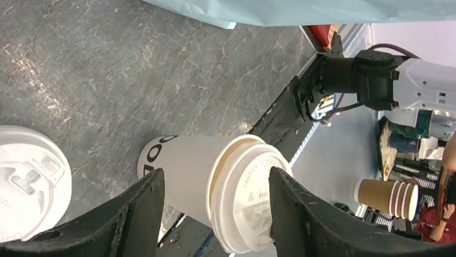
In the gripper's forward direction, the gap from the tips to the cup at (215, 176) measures 0.04 metres.
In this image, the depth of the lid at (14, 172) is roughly 0.21 metres.
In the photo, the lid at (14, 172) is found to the left of the gripper.
